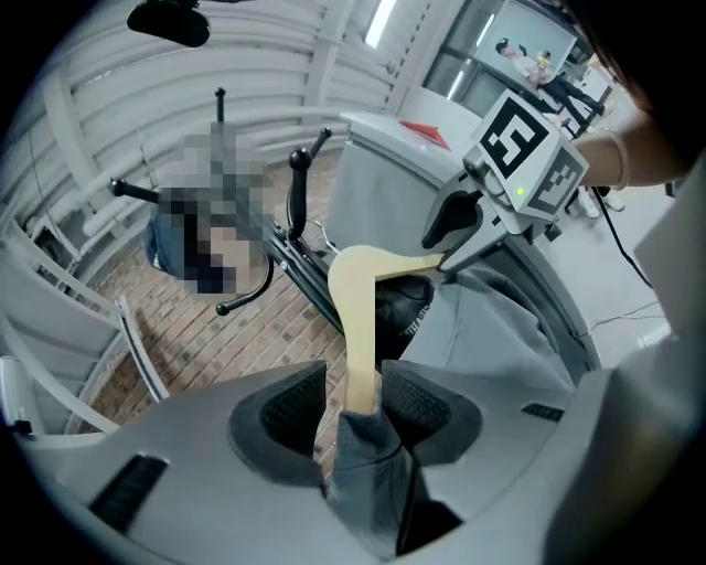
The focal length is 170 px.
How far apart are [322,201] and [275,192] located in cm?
34.1

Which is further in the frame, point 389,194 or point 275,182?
point 275,182

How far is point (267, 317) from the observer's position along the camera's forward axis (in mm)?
630

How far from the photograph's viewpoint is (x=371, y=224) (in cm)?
45.4

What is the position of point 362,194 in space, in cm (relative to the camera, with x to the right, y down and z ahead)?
(2.2, -22.6, 40.6)

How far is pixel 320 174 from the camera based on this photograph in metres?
1.281

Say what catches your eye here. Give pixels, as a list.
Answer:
- hanger [359, 321]

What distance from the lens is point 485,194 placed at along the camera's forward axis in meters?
0.130

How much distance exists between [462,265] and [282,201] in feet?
3.733

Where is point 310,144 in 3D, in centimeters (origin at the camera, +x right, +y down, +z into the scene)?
(-43.1, -136.3, 134.7)

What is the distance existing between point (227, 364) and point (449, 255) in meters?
0.745

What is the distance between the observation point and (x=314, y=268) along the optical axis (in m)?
0.215

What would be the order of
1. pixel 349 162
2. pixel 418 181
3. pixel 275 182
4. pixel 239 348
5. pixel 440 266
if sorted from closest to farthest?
pixel 440 266
pixel 418 181
pixel 349 162
pixel 239 348
pixel 275 182

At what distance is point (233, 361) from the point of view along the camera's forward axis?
50.7cm

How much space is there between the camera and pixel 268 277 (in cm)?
22.0

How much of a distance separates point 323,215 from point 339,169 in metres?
0.660

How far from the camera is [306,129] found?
3.887 ft

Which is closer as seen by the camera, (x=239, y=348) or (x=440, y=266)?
(x=440, y=266)
